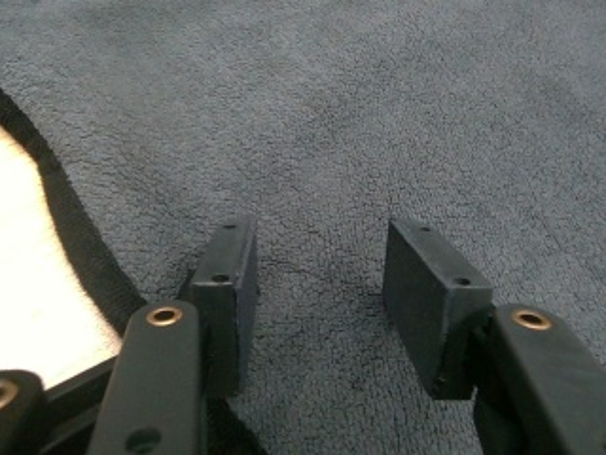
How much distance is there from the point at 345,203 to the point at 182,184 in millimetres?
48

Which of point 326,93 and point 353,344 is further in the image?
point 326,93

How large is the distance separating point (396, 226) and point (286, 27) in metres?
0.120

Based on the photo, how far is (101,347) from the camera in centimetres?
9.9

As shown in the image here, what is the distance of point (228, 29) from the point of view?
0.168 m

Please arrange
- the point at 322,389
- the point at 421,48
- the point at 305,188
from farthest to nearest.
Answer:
the point at 421,48 > the point at 305,188 > the point at 322,389

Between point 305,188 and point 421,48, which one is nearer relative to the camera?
point 305,188

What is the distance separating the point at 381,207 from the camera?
0.129 m

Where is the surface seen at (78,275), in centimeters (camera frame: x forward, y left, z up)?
(9.9, 5.6, -1.2)

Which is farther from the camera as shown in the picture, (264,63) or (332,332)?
(264,63)

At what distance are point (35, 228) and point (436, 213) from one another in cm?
12.0

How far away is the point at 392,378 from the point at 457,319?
0.088 feet

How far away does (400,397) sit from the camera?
9.2 cm

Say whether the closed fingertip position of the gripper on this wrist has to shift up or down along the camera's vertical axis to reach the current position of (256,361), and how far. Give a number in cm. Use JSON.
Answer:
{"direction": "down", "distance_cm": 2.2}

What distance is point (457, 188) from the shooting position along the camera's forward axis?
144 mm

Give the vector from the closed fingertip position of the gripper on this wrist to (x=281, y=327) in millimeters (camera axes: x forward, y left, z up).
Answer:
(-19, 9, -15)

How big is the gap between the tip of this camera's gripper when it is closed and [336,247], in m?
0.006

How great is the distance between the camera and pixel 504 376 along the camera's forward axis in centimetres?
6.3

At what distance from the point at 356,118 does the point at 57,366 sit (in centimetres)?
12.4

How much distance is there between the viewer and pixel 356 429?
3.42 inches

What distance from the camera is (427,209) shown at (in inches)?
5.31

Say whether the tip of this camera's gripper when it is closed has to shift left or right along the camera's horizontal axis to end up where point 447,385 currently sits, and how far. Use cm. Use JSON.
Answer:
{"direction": "right", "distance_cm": 2.3}

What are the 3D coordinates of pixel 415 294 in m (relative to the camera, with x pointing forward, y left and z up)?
(0.085, -0.023, -0.014)

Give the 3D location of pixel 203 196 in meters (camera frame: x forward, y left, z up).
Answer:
(0.115, 0.028, 0.009)

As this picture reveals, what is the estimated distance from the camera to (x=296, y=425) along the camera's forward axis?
8.5 centimetres

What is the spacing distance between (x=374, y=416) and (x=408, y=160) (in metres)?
0.090

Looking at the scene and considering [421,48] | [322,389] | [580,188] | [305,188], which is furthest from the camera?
[421,48]
